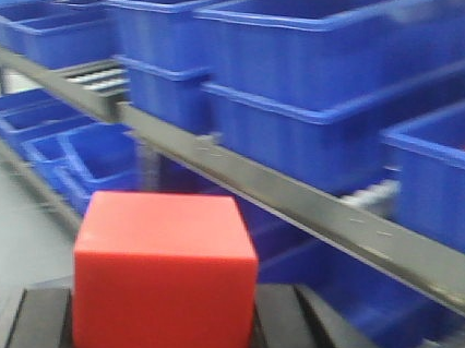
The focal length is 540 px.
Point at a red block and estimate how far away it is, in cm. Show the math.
Pixel: (166, 263)
Edge pixels: (74, 295), (252, 302)
Span in the image = sqrt((252 - 74)**2 + (302 - 295)**2) = 178 px
True span ~ 3.3 cm
Depth = focal length * true span / span in the image = 540 * 3.3 / 178 = 10.0 cm
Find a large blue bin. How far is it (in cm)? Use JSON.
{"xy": [378, 294], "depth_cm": 137.3}
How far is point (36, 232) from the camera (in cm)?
288.0
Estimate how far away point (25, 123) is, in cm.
329.8
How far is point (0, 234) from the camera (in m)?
2.872
